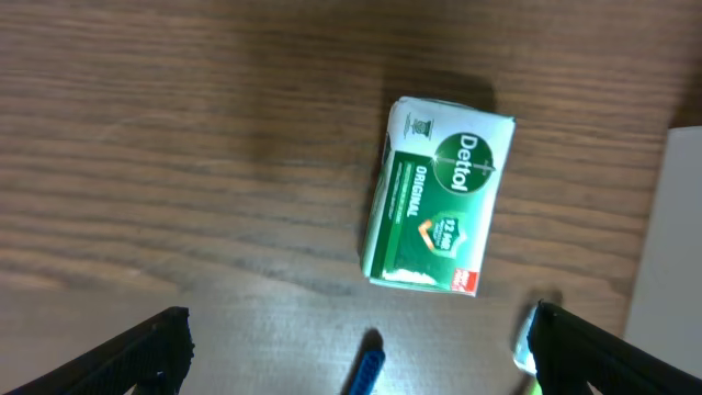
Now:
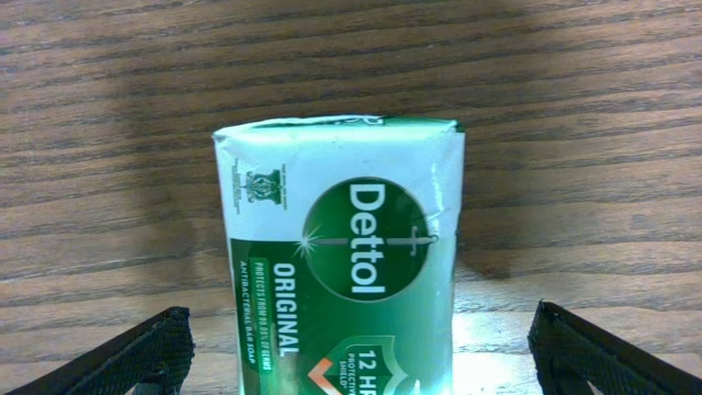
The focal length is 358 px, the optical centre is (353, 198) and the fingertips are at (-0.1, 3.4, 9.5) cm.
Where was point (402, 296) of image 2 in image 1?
[474, 195]
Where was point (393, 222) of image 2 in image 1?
[477, 156]
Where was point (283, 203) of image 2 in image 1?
[429, 137]
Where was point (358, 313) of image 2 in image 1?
[451, 199]
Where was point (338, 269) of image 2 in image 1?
[447, 174]
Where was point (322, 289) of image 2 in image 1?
[437, 183]
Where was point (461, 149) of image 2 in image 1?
[512, 130]
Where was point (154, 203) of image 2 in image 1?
[331, 133]
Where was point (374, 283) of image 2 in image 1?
[463, 185]
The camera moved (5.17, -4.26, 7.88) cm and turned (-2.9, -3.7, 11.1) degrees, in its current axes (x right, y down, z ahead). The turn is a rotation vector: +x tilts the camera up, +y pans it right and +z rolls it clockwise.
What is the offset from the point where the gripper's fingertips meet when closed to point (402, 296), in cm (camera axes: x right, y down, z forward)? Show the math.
Same point in image 1: (474, 195)
Lens distortion: small
Corrected for the turn = (474, 195) rotated by (2.9, 3.7, -11.1) degrees = (496, 150)
Shift in y = 150 - 296 = -146 px
Pixels from centre = 150 - 198 = -48 px
Depth = (focal length × move down - pixels from centre × move ahead) / shift = (358 × (-4.26) - (-48) × 7.88) / (-146) = (-1525.08 - (-378.24)) / (-146) = -1146.84 / (-146) = 7.9 cm
Right of the camera = (x - centre x) × depth / focal length = (402 - 353) × 7.9 / 358 = 1.1 cm
Down from the camera = (y - centre y) × depth / focal length = (296 - 198) × 7.9 / 358 = 2.2 cm
From the fingertips = (right, down, depth) - fingertips = (1.1, 2.2, 7.9) - (-0.1, 3.4, 9.5) = (1.2, -1.2, -1.6) cm
If I closed now, would that point be between the fingertips? no
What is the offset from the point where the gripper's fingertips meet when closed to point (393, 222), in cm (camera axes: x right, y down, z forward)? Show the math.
Same point in image 1: (477, 156)
Lens distortion: small
Corrected for the turn = (477, 156) rotated by (2.9, 3.7, -11.1) degrees = (492, 110)
Shift in y = 110 - 222 = -112 px
Pixels from centre = 110 - 198 = -88 px
Depth = (focal length × move down - pixels from centre × move ahead) / shift = (358 × (-4.26) - (-88) × 7.88) / (-112) = (-1525.08 - (-693.44)) / (-112) = -831.64 / (-112) = 7.4 cm
Right of the camera = (x - centre x) × depth / focal length = (393 - 353) × 7.4 / 358 = 0.8 cm
Down from the camera = (y - centre y) × depth / focal length = (222 - 198) × 7.4 / 358 = 0.5 cm
From the fingertips = (right, down, depth) - fingertips = (0.8, 0.5, 7.4) - (-0.1, 3.4, 9.5) = (0.9, -2.9, -2.1) cm
If I closed now, would that point be between the fingertips? no
